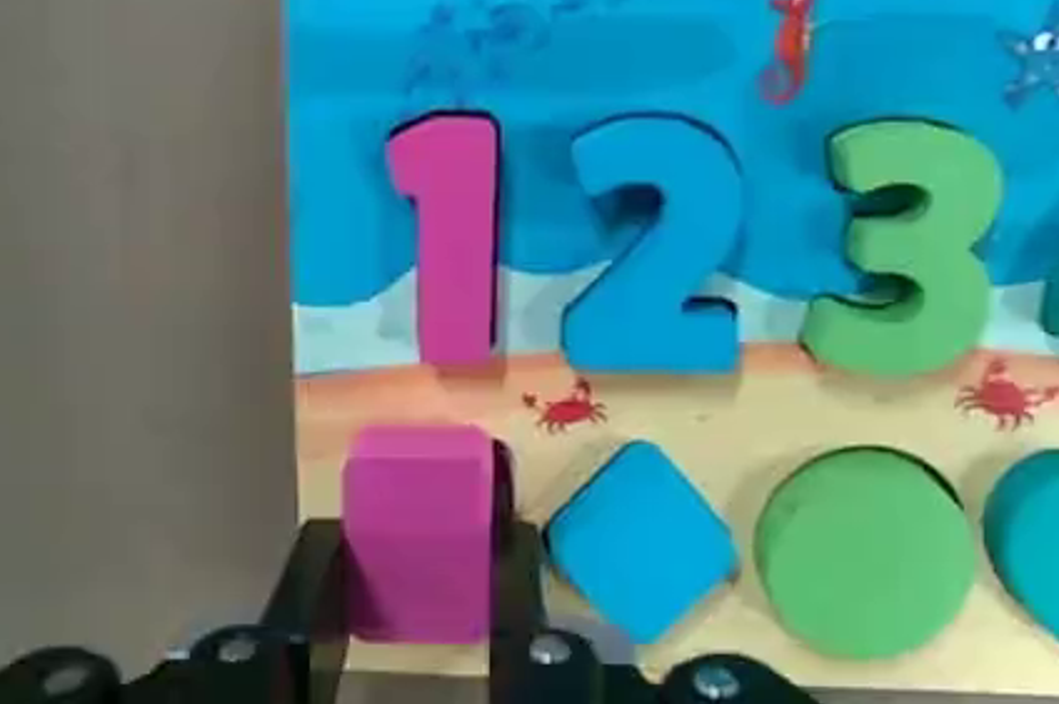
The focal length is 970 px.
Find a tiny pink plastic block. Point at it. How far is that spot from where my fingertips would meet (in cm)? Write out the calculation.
Where the fingertips would meet: at (422, 572), depth ≈ 15.6 cm
Tiny pink plastic block: at (415, 480), depth ≈ 14.6 cm
Ahead = object depth − fingertip depth = 14.6 − 15.6 = -1.0 cm
Right of the fingertips ≈ 0.0 cm
Down from the fingertips ≈ -1.7 cm
Distance = √(ahead² + right² + down²) = √((-1.0)² + 0.0² + (-1.7)²) = 2.0 cm
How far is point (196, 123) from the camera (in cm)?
15.4
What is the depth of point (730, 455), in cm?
15.8
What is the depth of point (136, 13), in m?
0.151
